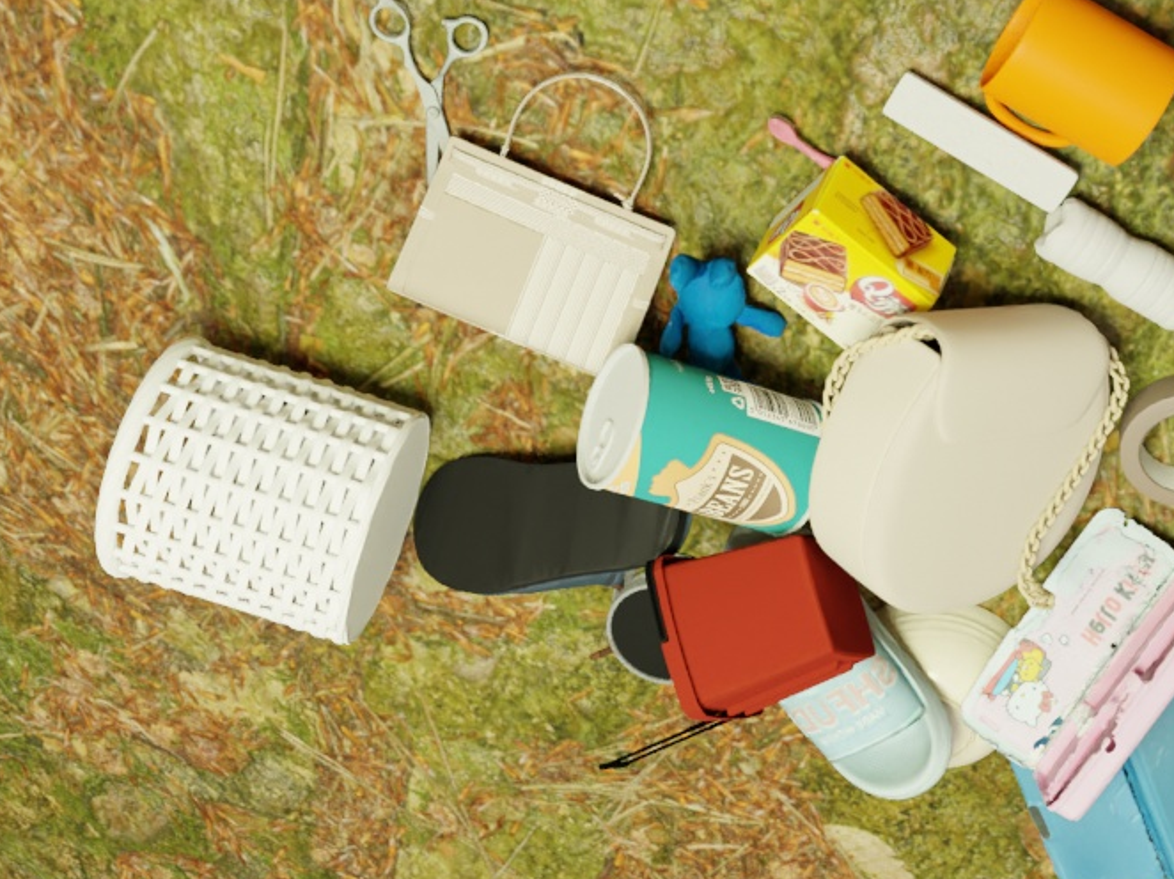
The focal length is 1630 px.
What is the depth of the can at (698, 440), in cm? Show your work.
Edges: (582, 413), (812, 473)
True size across the view ≈ 16.2 cm
Size in the image = √((812 - 582)² + (473 - 413)²) = 238 px
Distance from the camera = focal length × true size / size in the image = 1630 × 16.2 / 238 = 110.9 cm
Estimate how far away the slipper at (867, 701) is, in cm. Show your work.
Edges: (858, 595), (910, 798)
True size across the view ≈ 15.8 cm
Size in the image = √((910 - 858)² + (798 - 595)²) = 210 px
Distance from the camera = focal length × true size / size in the image = 1630 × 15.8 / 210 = 122.6 cm
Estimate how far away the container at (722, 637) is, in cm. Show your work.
Edges: (602, 763), (868, 658)
True size across the view ≈ 20.4 cm
Size in the image = √((868 - 602)² + (763 - 658)²) = 286 px
Distance from the camera = focal length × true size / size in the image = 1630 × 20.4 / 286 = 116.3 cm
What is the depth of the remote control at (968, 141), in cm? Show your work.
Edges: (893, 90), (1067, 195)
True size across the view ≈ 13.2 cm
Size in the image = √((1067 - 893)² + (195 - 90)²) = 203 px
Distance from the camera = focal length × true size / size in the image = 1630 × 13.2 / 203 = 106.0 cm
